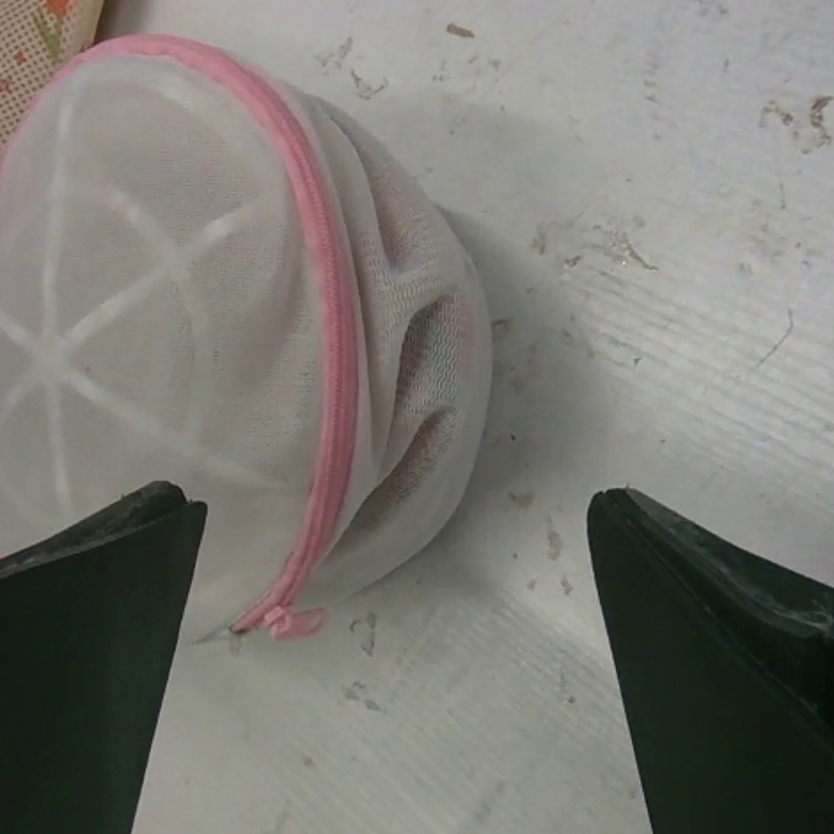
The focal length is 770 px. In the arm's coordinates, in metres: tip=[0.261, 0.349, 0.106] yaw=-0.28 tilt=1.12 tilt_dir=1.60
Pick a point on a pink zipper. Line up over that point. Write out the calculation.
Pink zipper: at (272, 613)
Spot straight below the gripper: (567, 512)
Gap right in the image ≈ -0.051 m
Gap up in the image ≈ -0.026 m
Image right, in the arm's axes = (cos(yaw), sin(yaw)) = (cos(-0.28), sin(-0.28)) = (0.961, -0.276)
Image up, in the arm's axes = (-sin(yaw), cos(yaw)) = (0.276, 0.961)
Move = gap right × image right + gap up × image up = -0.051 × (0.961, -0.276) + (-0.026) × (0.276, 0.961) = (-0.056, -0.011) m
Goal = tip + move = (0.261, 0.349) + (-0.056, -0.011) = (0.205, 0.338) m
Distance to move = √((-0.056)² + (-0.011)²) = 0.057 m
Lined up already (within 0.02 m)? 0.057 ≥ 0.02, so no
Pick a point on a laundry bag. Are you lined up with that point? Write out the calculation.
Laundry bag: at (231, 318)
Spot straight below the gripper: (567, 512)
Gap right in the image ≈ -0.041 m
Gap up in the image ≈ 0.042 m
Image right, in the arm's axes = (cos(yaw), sin(yaw)) = (cos(-0.28), sin(-0.28)) = (0.961, -0.276)
Image up, in the arm's axes = (-sin(yaw), cos(yaw)) = (0.276, 0.961)
Move = gap right × image right + gap up × image up = -0.041 × (0.961, -0.276) + 0.042 × (0.276, 0.961) = (-0.028, 0.052) m
Goal = tip + move = (0.261, 0.349) + (-0.028, 0.052) = (0.233, 0.401) m
Distance to move = √((-0.028)² + 0.052²) = 0.059 m
Lined up (within 0.02 m)? 0.059 ≥ 0.02, so no
